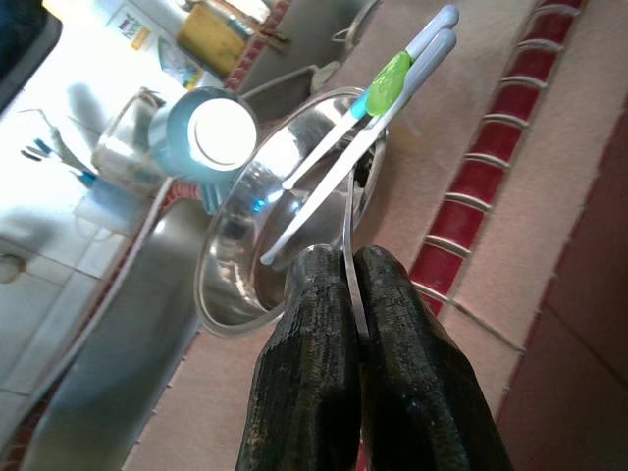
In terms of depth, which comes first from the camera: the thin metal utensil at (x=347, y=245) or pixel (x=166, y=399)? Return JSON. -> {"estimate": "thin metal utensil at (x=347, y=245)"}
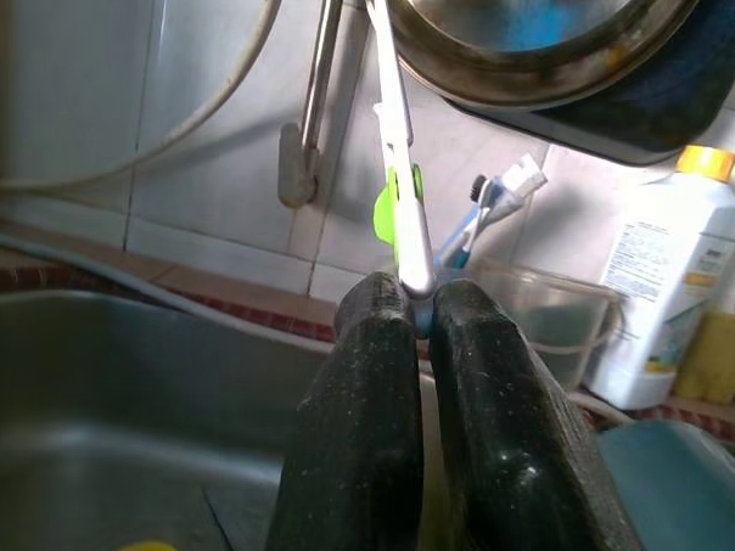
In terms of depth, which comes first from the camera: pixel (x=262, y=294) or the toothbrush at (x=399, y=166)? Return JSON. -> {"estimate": "toothbrush at (x=399, y=166)"}
